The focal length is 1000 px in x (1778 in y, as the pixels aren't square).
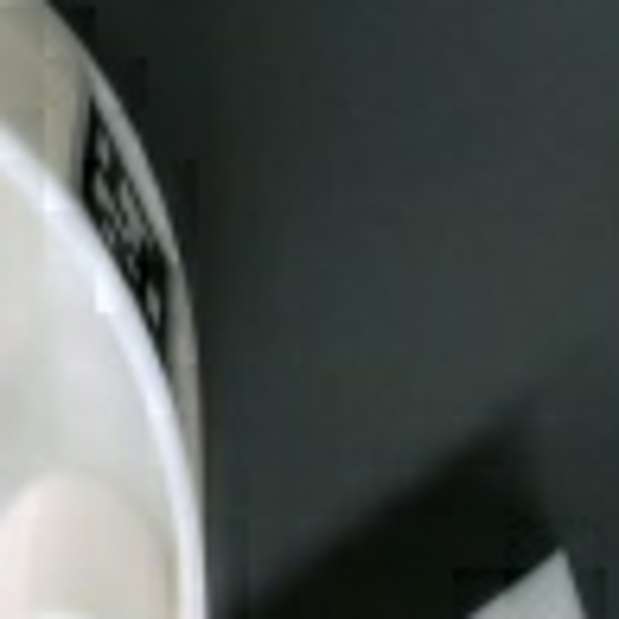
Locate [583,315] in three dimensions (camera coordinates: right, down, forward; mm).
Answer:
(44, 0, 171)

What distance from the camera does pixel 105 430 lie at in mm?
152

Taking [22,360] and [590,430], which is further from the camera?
[590,430]

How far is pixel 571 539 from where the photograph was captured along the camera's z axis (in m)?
0.183

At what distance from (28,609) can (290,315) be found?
0.049 metres

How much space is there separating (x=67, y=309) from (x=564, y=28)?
0.259ft

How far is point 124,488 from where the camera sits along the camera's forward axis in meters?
0.154

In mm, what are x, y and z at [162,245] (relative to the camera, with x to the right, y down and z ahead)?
(-22, -5, 154)

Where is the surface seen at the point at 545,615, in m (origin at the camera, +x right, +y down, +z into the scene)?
(0.039, 0.029, 0.178)

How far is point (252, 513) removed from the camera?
17.5 cm

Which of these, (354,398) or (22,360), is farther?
(354,398)

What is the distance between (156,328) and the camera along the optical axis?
138 millimetres

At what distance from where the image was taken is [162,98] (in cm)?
15.3

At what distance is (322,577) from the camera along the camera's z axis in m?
0.180

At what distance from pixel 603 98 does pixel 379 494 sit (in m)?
0.052

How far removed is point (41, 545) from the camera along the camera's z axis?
15.1cm

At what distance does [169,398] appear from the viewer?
0.133 m

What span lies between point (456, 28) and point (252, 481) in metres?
0.055

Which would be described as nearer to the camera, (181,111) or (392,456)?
(181,111)

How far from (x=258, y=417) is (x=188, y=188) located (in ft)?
0.087

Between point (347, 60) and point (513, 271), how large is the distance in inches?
1.36
